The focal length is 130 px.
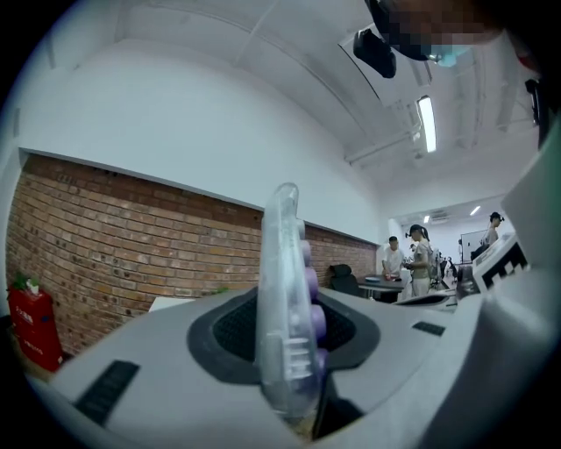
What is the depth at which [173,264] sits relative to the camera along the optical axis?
655mm

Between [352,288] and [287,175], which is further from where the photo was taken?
[352,288]

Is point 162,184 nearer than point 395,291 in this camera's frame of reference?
Yes

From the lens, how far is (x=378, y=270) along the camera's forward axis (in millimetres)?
2708

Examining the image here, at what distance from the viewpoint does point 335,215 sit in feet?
4.98

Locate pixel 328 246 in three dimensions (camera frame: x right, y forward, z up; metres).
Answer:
(0.590, 1.570, -0.285)

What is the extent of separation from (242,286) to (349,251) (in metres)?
1.68

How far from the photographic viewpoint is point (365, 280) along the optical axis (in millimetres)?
1758

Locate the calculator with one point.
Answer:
(287, 307)

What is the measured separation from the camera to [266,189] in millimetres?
977

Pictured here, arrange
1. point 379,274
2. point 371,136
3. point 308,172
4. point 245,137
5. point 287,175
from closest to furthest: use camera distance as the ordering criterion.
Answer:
point 245,137 < point 287,175 < point 308,172 < point 371,136 < point 379,274

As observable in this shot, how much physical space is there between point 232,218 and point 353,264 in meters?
1.97

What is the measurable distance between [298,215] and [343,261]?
1.14 m

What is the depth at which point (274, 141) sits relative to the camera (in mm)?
1094

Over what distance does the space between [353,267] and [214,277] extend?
79.56 inches

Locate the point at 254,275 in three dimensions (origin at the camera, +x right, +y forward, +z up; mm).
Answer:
(-197, 962, -397)

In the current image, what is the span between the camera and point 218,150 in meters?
0.78

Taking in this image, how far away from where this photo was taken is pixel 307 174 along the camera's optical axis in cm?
130.3
